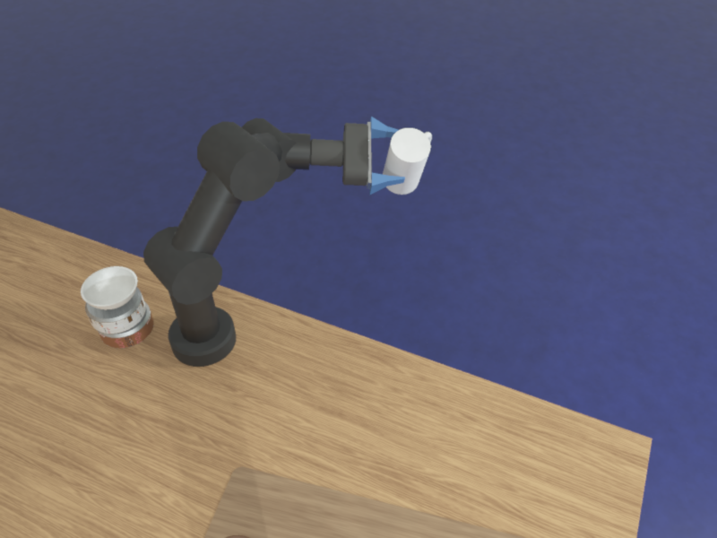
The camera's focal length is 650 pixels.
[request] What distance is there between the bowl at (109, 288) and the mug at (407, 158)?
[reply] 51.3 cm
[request] point (640, 489) vs the mug at (407, 158), which is further away
[reply] The mug at (407, 158)
[request] How far away does the bowl at (109, 288) sit from the point where this was shot?
[reply] 101.2 cm
[request] closest to cam between point (192, 152) and point (80, 266)?
[reply] Point (80, 266)
[request] For point (522, 352) and point (117, 348), whose distance to the camera is larger?
[reply] Point (522, 352)
[request] Give me the direct distance from point (117, 348) to point (35, 346).
[reply] 13.5 cm
[request] Estimate the real-world distance between point (56, 271) and point (522, 352).
[reply] 141.4 cm
[request] Along the viewing direction, how far away is point (56, 271)?
[reply] 114.4 cm
